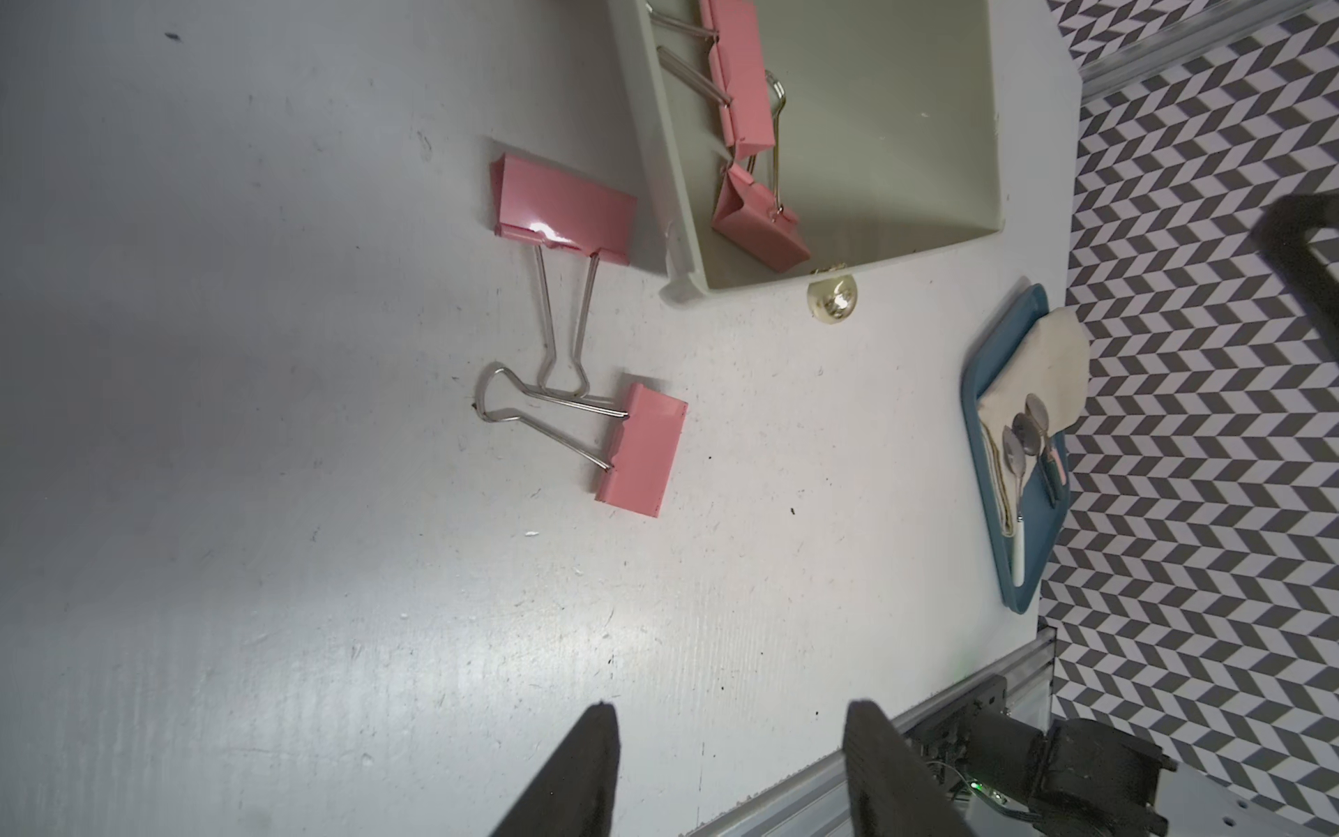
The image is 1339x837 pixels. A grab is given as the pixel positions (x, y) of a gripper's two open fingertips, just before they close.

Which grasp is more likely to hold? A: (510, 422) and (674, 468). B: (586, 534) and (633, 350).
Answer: A

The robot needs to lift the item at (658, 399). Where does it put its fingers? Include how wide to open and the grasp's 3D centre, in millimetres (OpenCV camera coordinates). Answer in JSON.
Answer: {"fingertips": [[565, 472], [687, 419]], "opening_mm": 68, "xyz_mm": [-34, -1, 217]}

